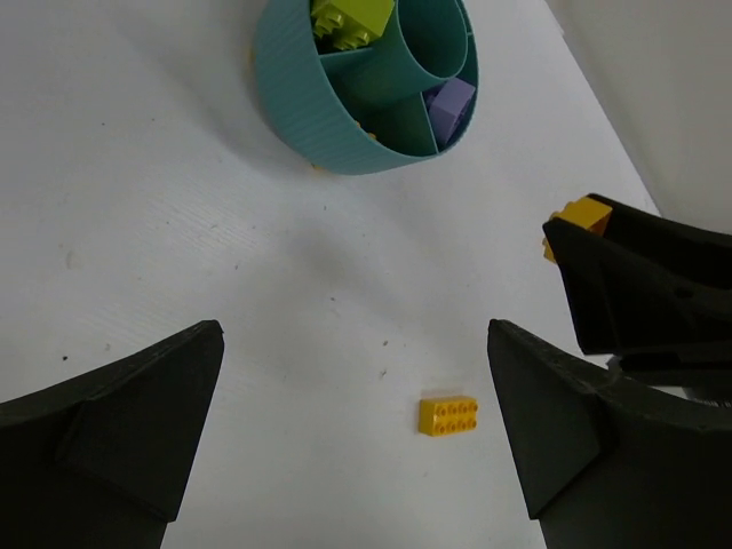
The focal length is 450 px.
If you stretched a string from the spot at (x=259, y=381) straight to the spot at (x=16, y=391), how long would it be? (Unit: centimeters) -> 14.1
Say which is nearer to the lens: the spot at (x=16, y=391) or the spot at (x=228, y=162). -> spot at (x=16, y=391)
How far from the camera would you say the spot at (x=562, y=343) is? (Unit: centimeters) -> 60.1
What is the distance between the camera and the spot at (x=620, y=44)? (Unit: centimeters) -> 62.0
Let me know the depth of the spot at (x=259, y=381). (Unit: centimeters) -> 32.6
